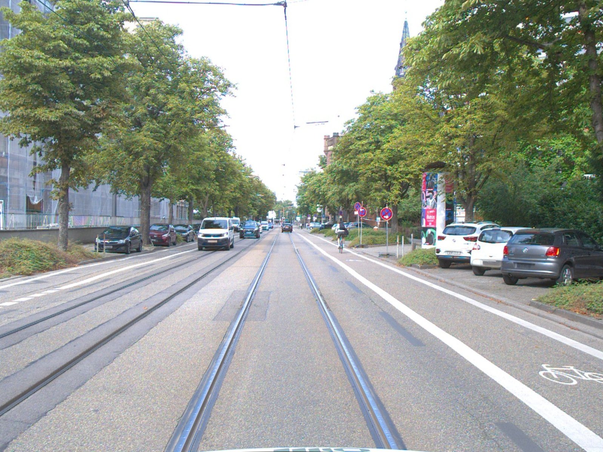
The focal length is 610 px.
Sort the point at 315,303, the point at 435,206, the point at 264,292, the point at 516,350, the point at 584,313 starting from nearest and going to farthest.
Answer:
1. the point at 516,350
2. the point at 584,313
3. the point at 315,303
4. the point at 264,292
5. the point at 435,206

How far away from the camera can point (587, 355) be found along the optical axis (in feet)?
24.9

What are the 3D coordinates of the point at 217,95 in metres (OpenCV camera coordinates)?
(-5.05, -7.47, 36.51)

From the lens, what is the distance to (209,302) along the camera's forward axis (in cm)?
1160

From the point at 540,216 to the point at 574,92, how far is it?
13070 mm

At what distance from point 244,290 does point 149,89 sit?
27171 millimetres

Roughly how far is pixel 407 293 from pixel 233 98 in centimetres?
2472

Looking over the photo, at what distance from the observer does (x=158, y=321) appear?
9248 millimetres

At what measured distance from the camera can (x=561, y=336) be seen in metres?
8.87

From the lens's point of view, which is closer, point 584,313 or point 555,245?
point 584,313

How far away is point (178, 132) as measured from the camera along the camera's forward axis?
34.9 m

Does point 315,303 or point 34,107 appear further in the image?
point 34,107

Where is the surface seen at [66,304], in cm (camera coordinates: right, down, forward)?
(-434, 139, 1118)

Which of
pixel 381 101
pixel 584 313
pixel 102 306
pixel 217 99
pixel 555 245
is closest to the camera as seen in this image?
pixel 584 313

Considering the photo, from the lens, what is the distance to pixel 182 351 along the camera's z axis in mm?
7170

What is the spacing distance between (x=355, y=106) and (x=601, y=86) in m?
33.5

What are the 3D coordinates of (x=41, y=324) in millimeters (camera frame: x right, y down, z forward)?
(-3821, 1379, 8871)

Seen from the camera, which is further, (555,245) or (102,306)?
(555,245)

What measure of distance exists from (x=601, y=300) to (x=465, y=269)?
10755mm

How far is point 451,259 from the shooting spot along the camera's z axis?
22282 millimetres

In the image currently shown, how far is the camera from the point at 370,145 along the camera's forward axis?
43105 mm

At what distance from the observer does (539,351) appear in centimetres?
768

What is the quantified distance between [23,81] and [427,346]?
18.4 metres
